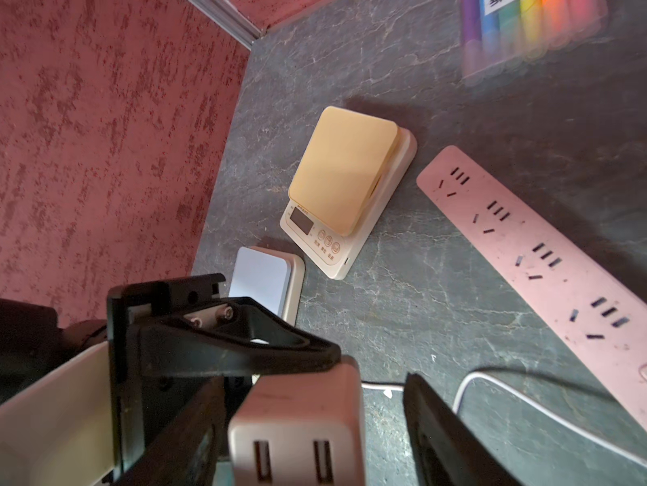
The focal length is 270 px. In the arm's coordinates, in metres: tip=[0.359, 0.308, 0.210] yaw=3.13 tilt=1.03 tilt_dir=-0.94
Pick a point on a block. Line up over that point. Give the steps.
Block: pixel (296, 420)
Going straight down, the gripper lands at: (311, 393)
Offset right in the picture ≈ 0.009 m (measured parallel to the ground, though from here the point appears left of the landing spot)
Offset up in the picture ≈ -0.003 m
Picture right, in the arm's axes = (cos(yaw), sin(yaw)) = (cos(3.13), sin(3.13)) = (-1.000, 0.012)
Picture up, in the arm's axes = (-sin(yaw), cos(yaw)) = (-0.012, -1.000)
Move = offset right * picture right + offset up * picture up = 0.009 * (-1.000, 0.012) + (-0.003) * (-0.012, -1.000) = (-0.009, 0.003) m
Target = tip + move = (0.359, 0.308) + (-0.009, 0.003) = (0.350, 0.311) m
Distance to move = sqrt((-0.009)^2 + 0.003^2) = 0.009 m
Already lined up (within 0.02 m)? 0.009 < 0.02, so yes
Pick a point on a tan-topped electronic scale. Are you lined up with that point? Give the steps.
Tan-topped electronic scale: pixel (342, 185)
Going straight down, the gripper lands at: (311, 393)
Offset right in the picture ≈ -0.103 m (measured parallel to the ground, though from here the point appears right of the landing spot)
Offset up in the picture ≈ 0.169 m
Picture right, in the arm's axes = (cos(yaw), sin(yaw)) = (cos(3.13), sin(3.13)) = (-1.000, 0.012)
Picture up, in the arm's axes = (-sin(yaw), cos(yaw)) = (-0.012, -1.000)
Move = offset right * picture right + offset up * picture up = -0.103 * (-1.000, 0.012) + 0.169 * (-0.012, -1.000) = (0.101, -0.170) m
Target = tip + move = (0.359, 0.308) + (0.101, -0.170) = (0.460, 0.138) m
Distance to move = sqrt(0.101^2 + (-0.170)^2) = 0.198 m
Lined up (within 0.02 m)? 0.198 >= 0.02, so no
